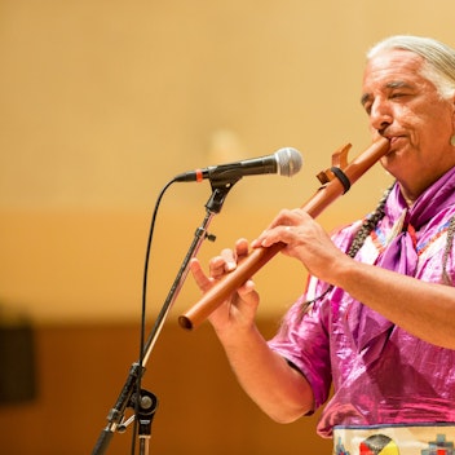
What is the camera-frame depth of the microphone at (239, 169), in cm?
717.3
